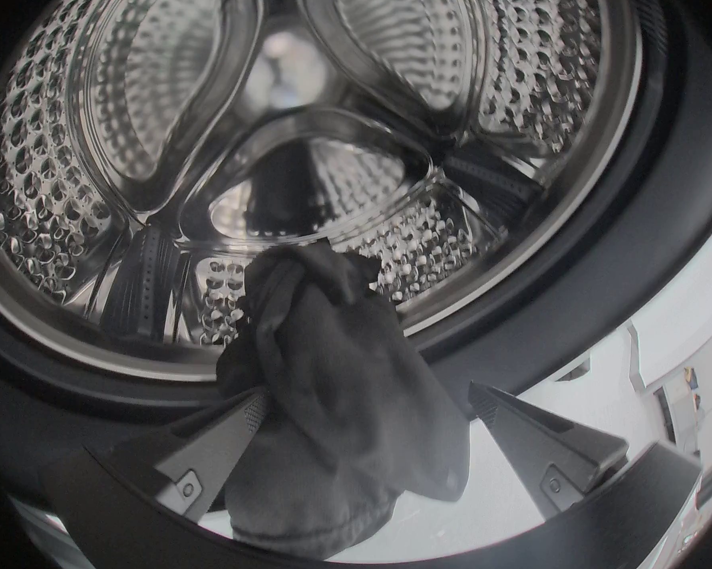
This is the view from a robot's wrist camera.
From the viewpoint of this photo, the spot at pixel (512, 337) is 11.1 cm away.
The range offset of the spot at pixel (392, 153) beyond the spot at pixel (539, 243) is 15.9 cm.
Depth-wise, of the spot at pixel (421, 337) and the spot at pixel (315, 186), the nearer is the spot at pixel (421, 337).
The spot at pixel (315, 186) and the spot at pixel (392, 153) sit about 12.0 cm from each other.
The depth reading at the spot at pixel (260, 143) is 18.9 cm.
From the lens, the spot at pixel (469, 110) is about 22.0 cm away.
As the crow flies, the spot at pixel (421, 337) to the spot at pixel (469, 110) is 32.6 cm.
